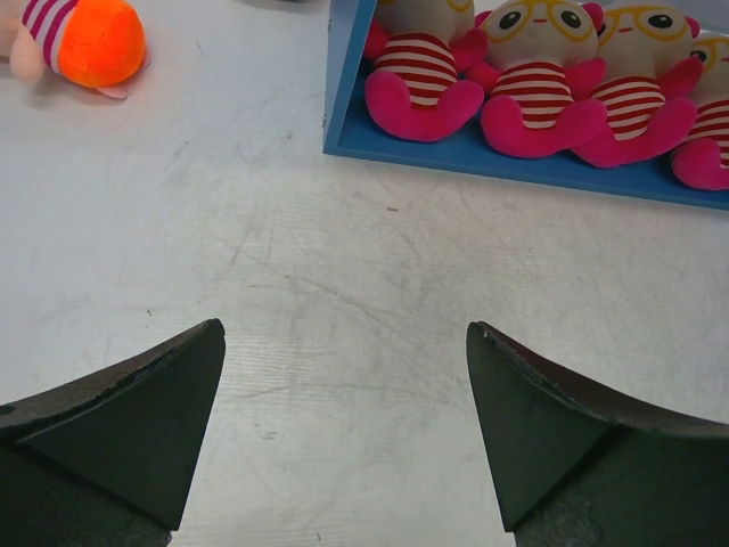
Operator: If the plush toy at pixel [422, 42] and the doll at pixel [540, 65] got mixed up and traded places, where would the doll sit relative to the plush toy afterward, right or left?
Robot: Left.
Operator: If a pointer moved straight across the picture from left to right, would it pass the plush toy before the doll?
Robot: Yes.
